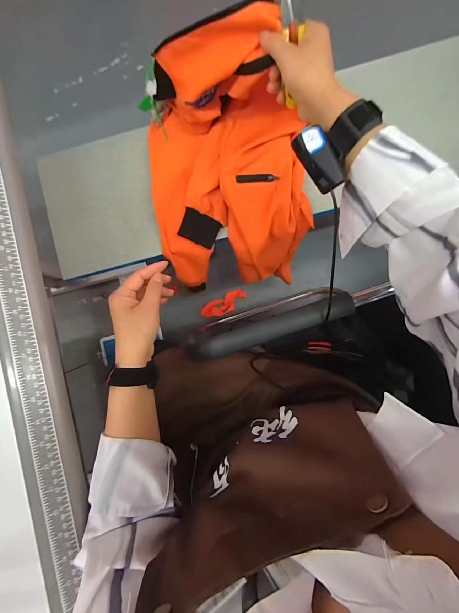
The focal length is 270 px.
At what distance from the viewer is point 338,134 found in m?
0.292

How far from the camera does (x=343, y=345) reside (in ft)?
1.821

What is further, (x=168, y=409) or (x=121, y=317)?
(x=168, y=409)

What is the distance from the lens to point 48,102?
1.073m

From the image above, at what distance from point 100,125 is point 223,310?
42.05 inches

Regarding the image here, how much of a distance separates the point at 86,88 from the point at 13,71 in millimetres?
249

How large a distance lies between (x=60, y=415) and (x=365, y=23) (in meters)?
1.857

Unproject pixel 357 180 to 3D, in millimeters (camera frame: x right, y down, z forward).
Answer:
(143, -141, 298)

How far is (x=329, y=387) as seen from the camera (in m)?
0.461

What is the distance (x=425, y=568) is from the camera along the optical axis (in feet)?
0.444

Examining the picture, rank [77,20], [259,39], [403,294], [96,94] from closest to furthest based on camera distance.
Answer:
[403,294], [259,39], [77,20], [96,94]

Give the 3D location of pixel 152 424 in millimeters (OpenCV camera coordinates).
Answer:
(-101, 155, 354)

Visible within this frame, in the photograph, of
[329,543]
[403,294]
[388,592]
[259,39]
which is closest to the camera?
[388,592]

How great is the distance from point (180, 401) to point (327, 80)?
0.569m

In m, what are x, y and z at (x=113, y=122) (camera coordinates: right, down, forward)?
(-0.555, -0.878, 1.243)

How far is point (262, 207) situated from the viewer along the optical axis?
1.692ft

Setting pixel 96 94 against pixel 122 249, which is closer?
pixel 122 249

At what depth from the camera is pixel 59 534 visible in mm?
304

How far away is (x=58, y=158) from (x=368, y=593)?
795mm

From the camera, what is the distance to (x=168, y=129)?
52.3 cm

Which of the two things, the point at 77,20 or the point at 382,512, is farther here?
the point at 77,20

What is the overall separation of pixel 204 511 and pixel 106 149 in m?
0.676

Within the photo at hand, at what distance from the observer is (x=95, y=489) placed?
0.996 feet
